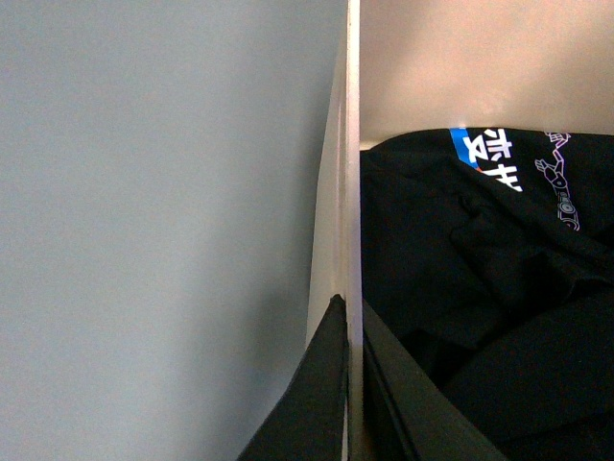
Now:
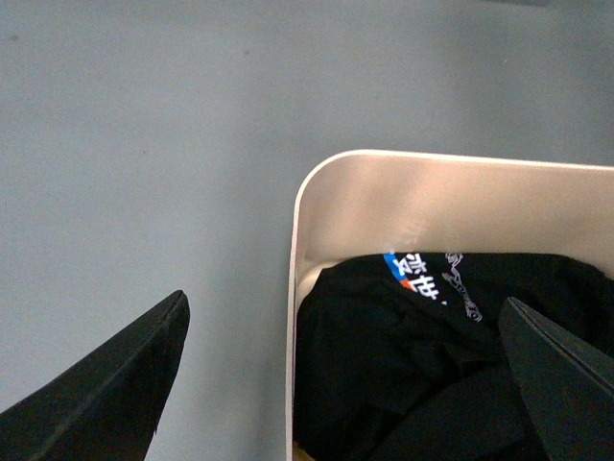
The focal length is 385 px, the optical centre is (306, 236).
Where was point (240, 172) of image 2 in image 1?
out of view
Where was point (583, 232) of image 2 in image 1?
out of view
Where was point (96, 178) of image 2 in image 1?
out of view
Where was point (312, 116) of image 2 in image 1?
out of view
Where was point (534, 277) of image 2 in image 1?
out of view
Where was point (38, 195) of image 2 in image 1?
out of view
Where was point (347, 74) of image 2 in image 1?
out of view
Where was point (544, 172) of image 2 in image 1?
out of view
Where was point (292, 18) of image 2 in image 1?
out of view
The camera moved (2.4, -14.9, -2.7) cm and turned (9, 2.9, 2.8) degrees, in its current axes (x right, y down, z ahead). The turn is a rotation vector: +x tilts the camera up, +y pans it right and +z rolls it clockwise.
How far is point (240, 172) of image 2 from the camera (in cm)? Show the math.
Same point in image 1: out of view, so can't triangulate
Depth ~ 52.8 cm
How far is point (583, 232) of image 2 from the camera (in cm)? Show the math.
Same point in image 1: out of view, so can't triangulate
Depth ~ 39.2 cm
